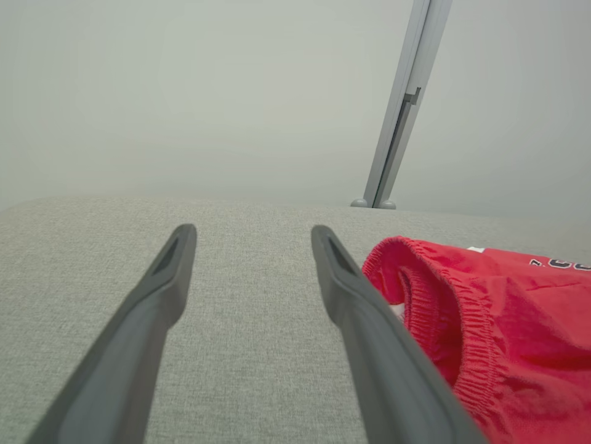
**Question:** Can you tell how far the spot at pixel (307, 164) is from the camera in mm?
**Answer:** Around 693 millimetres.

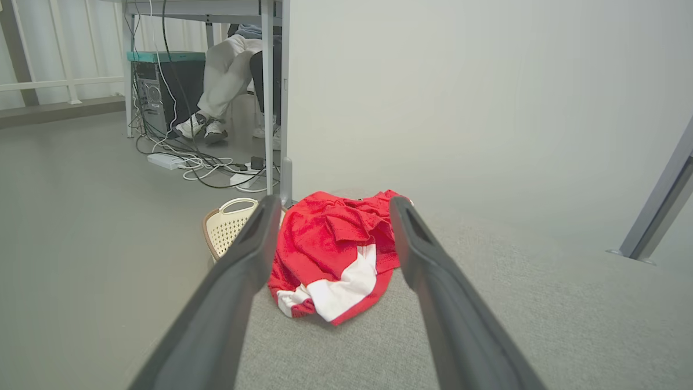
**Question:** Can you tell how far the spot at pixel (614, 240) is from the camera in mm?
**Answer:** Around 660 millimetres.

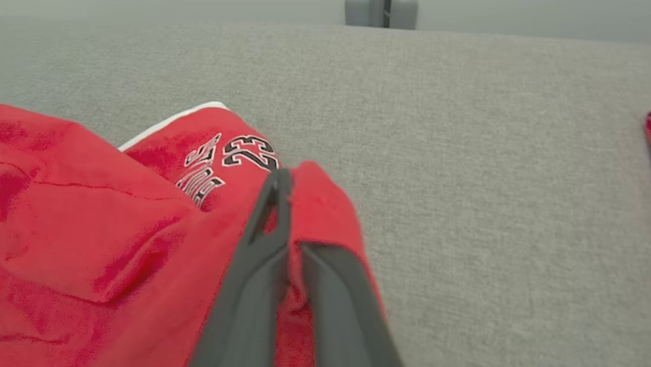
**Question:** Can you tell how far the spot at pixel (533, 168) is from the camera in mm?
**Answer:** Around 245 millimetres.

